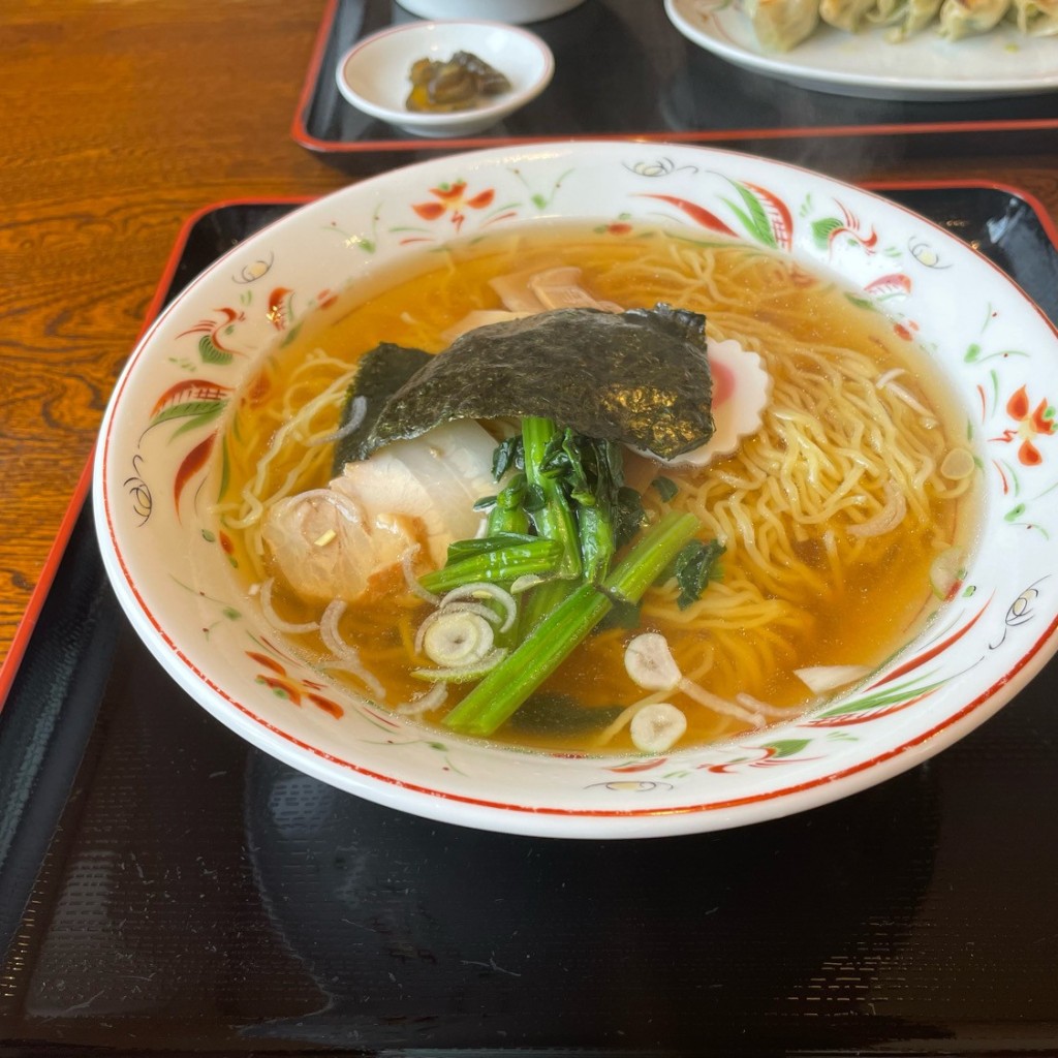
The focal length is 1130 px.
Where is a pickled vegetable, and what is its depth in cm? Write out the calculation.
Location: (453, 84)
Endpoints: (411, 89), (505, 78)
Size in the image = √((505 - 411)² + (89 - 78)²) = 95 px
Actual size ≈ 3.5 cm
Distance from the camera = focal length · actual size / size in the image = 1130 · 3.5 / 95 = 41.6 cm
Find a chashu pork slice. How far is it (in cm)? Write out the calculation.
Location: (383, 512)
Endpoints: (275, 567), (495, 444)
Size in the image = √((495 - 275)² + (567 - 444)²) = 252 px
Actual size ≈ 6.3 cm
Distance from the camera = focal length · actual size / size in the image = 1130 · 6.3 / 252 = 28.2 cm
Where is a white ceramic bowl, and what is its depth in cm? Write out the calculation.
Location: (439, 42)
Endpoints: (336, 79), (554, 63)
Size in the image = √((554 - 336)² + (79 - 63)²) = 219 px
Actual size ≈ 8.6 cm
Distance from the camera = focal length · actual size / size in the image = 1130 · 8.6 / 219 = 44.4 cm
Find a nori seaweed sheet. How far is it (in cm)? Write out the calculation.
Location: (561, 380)
Endpoints: (358, 390), (707, 367)
Size in the image = √((707 - 358)² + (390 - 367)²) = 350 px
Actual size ≈ 8.5 cm
Distance from the camera = focal length · actual size / size in the image = 1130 · 8.5 / 350 = 27.4 cm
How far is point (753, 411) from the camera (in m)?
0.31
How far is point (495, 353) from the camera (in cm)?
27.8
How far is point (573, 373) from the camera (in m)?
0.27
